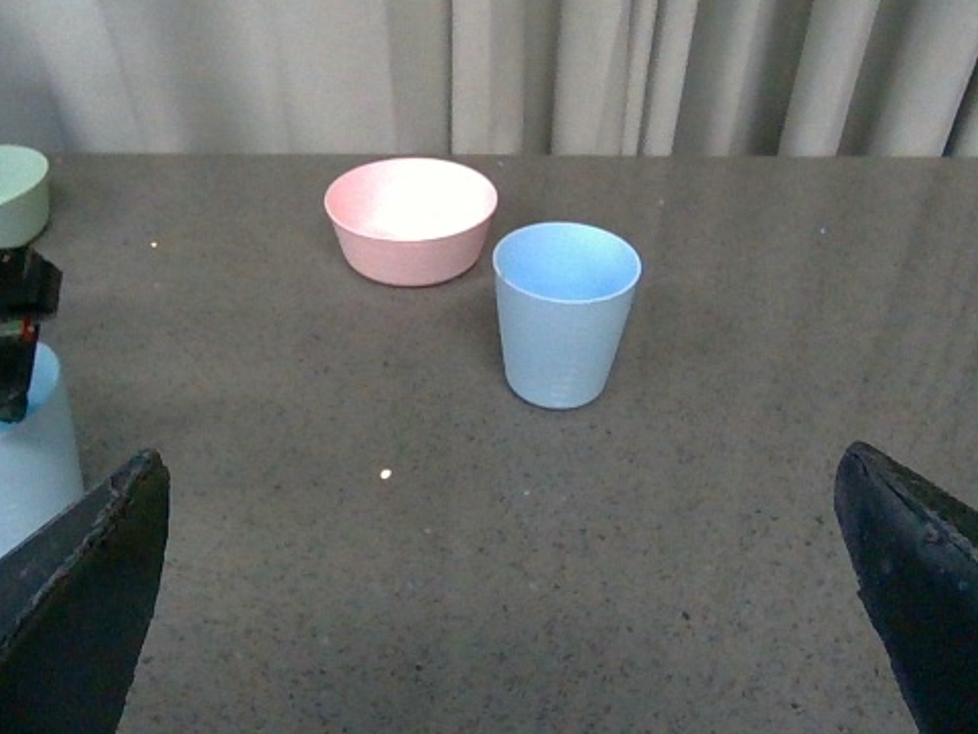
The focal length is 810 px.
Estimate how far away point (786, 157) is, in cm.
73.9
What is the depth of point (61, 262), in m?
0.579
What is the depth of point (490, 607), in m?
0.342
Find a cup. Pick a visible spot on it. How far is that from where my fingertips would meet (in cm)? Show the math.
Where the fingertips would meet: pixel (496, 469), depth ≈ 10.0 cm
Cup: pixel (565, 276), depth ≈ 46.2 cm
Ahead = object depth - fingertip depth = 46.2 - 10.0 = 36.2 cm
Right of the fingertips ≈ 6.8 cm
Down from the fingertips ≈ -2.9 cm
Total distance = sqrt(ahead^2 + right^2 + down^2) = sqrt(36.2^2 + 6.8^2 + (-2.9)^2) = 36.9 cm
